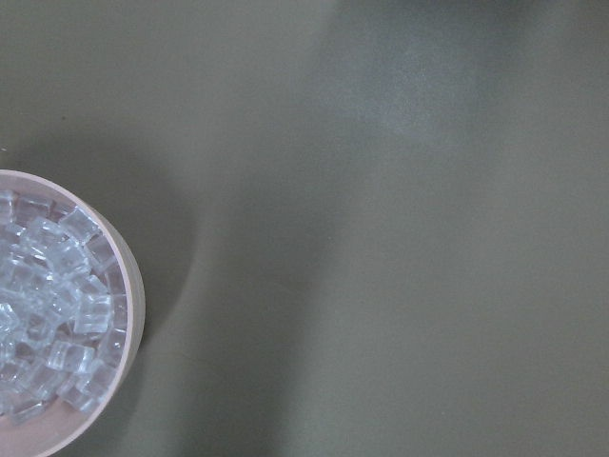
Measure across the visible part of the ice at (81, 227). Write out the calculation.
Physical span ≈ 2.2 cm
Edge pixels: (68, 214), (91, 237)
Span in the image = √((91 - 68)² + (237 - 214)²) = 33 px
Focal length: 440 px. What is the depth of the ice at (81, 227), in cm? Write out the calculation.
Distance from the camera = focal length × physical span / span in the image = 440 × 2.2 / 33 = 29.3 cm
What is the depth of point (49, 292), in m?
0.33
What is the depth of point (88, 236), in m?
0.32
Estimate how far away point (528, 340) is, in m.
0.37
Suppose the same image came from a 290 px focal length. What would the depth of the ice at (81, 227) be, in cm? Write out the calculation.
Distance from the camera = focal length × physical span / span in the image = 290 × 2.2 / 33 = 19.3 cm
